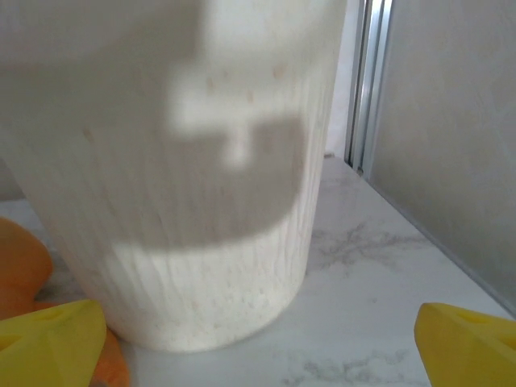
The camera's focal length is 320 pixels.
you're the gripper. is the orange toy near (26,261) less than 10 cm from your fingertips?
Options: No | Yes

No

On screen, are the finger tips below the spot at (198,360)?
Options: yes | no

no

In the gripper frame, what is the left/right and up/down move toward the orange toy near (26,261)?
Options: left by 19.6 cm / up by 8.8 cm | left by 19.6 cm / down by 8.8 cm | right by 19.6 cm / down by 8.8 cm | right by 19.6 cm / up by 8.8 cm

left by 19.6 cm / down by 8.8 cm

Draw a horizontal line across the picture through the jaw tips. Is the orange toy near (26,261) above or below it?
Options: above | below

above

